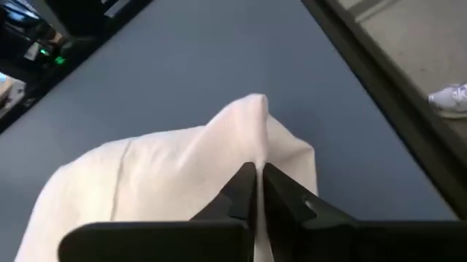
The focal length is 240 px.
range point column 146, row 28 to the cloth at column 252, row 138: 26 cm
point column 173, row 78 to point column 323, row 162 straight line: 16 cm
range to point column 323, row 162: 13 cm
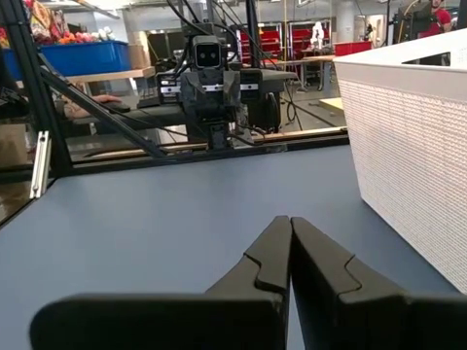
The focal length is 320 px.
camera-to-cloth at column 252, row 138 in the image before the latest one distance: 11 cm
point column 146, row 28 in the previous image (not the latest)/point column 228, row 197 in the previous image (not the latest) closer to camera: Point column 228, row 197 in the previous image (not the latest)
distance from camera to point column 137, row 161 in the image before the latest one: 15 cm
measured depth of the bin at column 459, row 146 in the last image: 23 cm
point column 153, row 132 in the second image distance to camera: 87 cm
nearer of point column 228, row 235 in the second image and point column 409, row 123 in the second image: Point column 409, row 123 in the second image
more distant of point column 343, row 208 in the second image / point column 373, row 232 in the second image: Point column 343, row 208 in the second image
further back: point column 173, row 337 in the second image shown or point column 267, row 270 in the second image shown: Point column 267, row 270 in the second image shown
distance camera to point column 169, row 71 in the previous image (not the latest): 24 cm
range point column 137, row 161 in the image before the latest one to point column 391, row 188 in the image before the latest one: 14 cm
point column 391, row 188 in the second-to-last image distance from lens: 11 cm
